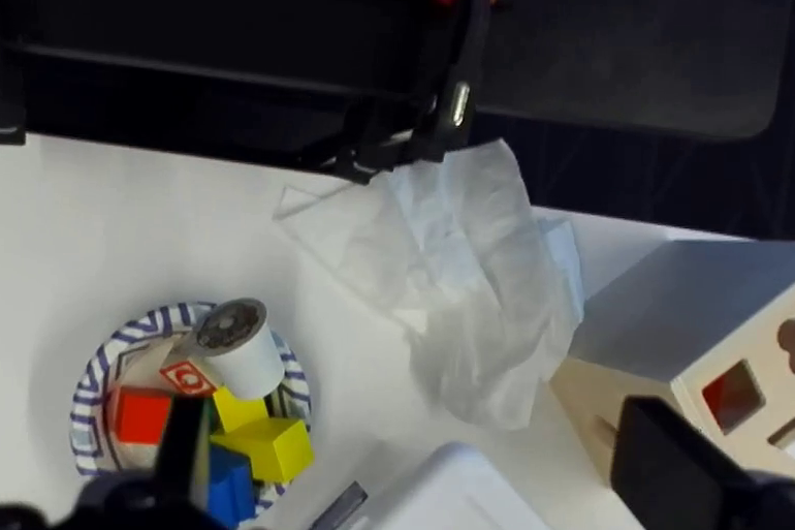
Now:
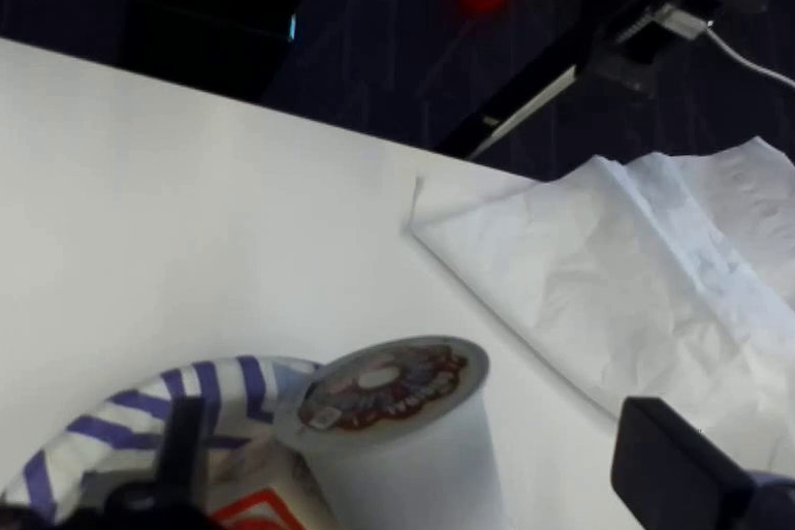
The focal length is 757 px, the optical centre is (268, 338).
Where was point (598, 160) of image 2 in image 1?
[384, 174]
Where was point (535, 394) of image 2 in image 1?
[338, 298]
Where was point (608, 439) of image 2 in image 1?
[377, 319]
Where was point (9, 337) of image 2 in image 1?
[83, 285]
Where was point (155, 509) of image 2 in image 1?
on the gripper
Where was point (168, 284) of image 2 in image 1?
[152, 256]
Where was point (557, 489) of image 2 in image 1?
[344, 343]
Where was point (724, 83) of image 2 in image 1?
out of view
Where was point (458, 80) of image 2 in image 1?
out of view
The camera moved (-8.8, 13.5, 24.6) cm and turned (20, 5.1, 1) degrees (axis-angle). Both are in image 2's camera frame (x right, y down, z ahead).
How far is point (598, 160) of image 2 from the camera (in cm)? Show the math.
Same point in image 1: (384, 174)
Lens distortion: small
Without the rotation = (384, 174) rotated by (-20, -5.1, -1) degrees = (313, 440)
Disparity in x = 313 - 598 = -285 px
Pixels from centre = 313 - 268 = 45 px
Depth = (focal length * move right - pixels from centre * move ahead) / disparity = (757 * (-8.8) - 45 * 24.6) / (-285) = (-6661.6 - 1107) / (-285) = -7768.6 / (-285) = 27.3 cm
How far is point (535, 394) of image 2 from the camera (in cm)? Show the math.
Same point in image 1: (338, 298)
Lens distortion: small
Without the rotation = (338, 298) rotated by (-20, -5.1, -1) degrees = (273, 568)
Disparity in x = 273 - 535 = -262 px
Pixels from centre = 273 - 268 = 5 px
Depth = (focal length * move right - pixels from centre * move ahead) / disparity = (757 * (-8.8) - 5 * 24.6) / (-262) = (-6661.6 - 123) / (-262) = -6784.6 / (-262) = 25.9 cm
